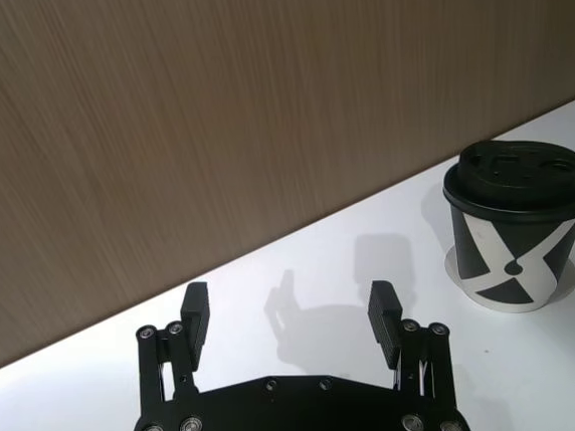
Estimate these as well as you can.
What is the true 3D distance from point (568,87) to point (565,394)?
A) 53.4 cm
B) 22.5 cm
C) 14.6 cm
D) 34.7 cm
A) 53.4 cm
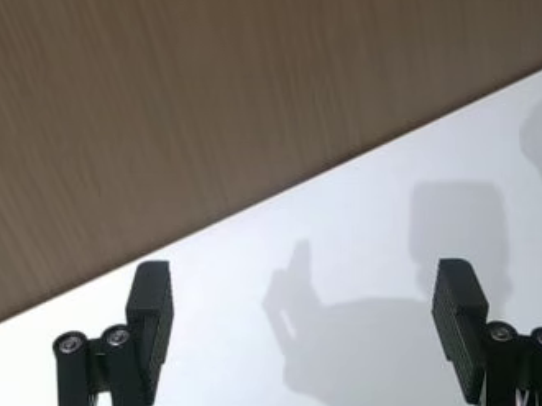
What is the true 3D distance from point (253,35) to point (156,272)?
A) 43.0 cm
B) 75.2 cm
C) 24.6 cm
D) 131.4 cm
C) 24.6 cm
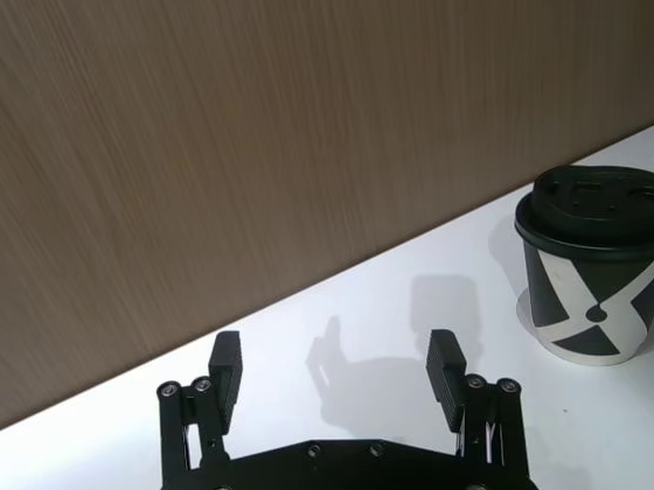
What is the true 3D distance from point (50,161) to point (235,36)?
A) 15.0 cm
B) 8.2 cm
A) 15.0 cm
